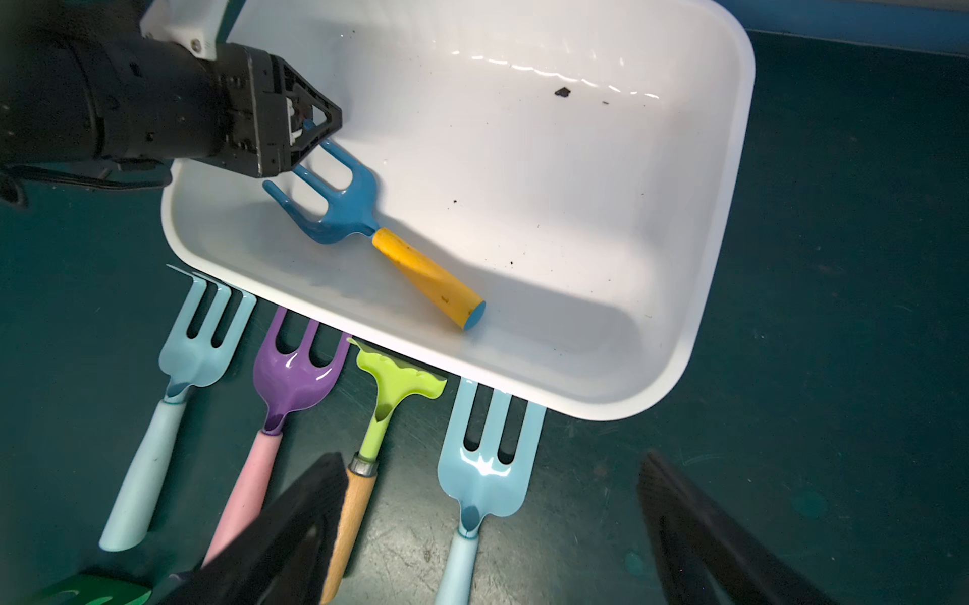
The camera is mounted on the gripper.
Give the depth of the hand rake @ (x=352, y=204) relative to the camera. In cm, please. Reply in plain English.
Its depth is about 28.0cm.
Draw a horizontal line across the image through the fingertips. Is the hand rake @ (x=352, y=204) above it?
Yes.
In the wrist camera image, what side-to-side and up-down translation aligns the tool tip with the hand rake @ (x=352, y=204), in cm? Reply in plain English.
You'd go 11.0cm to the left and 2.3cm up.
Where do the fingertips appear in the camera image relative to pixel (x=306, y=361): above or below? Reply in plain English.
The fingertips appear below pixel (x=306, y=361) in the camera image.
